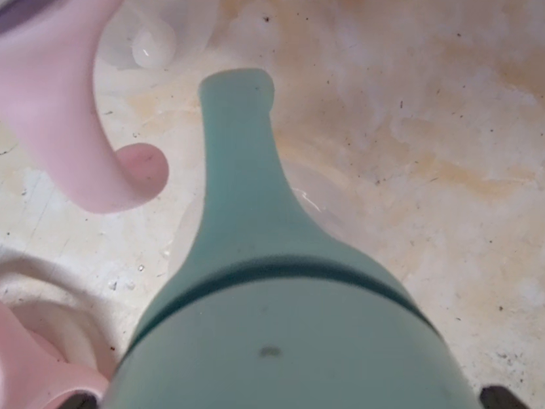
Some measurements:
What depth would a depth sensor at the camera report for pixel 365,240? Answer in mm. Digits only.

216

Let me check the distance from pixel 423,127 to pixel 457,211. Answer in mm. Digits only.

43

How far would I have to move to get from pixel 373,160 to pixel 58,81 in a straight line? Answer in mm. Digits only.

152

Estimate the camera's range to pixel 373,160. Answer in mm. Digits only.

209

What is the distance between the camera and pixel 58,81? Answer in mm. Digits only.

86

